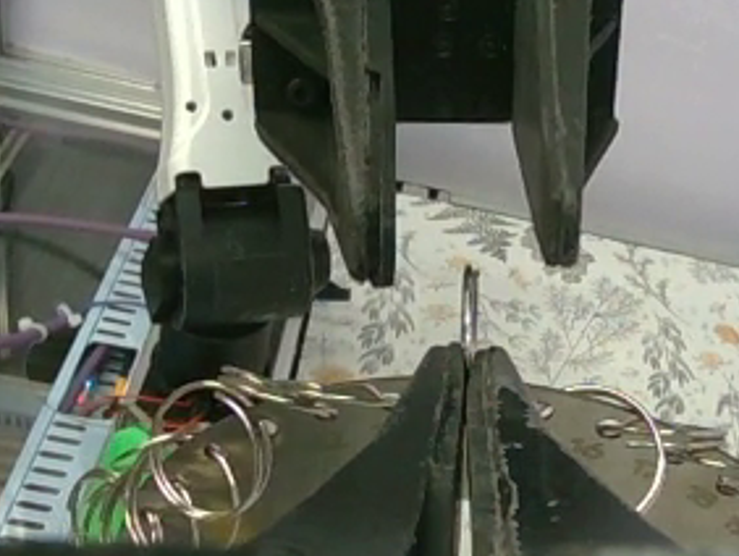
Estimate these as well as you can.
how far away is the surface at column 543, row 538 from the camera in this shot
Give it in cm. approximately 8.0 cm
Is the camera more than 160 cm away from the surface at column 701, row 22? no
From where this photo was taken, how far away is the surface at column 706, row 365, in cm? approximately 71.7 cm
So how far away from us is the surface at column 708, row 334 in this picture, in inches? approximately 29.4 in
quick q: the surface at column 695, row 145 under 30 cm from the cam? no
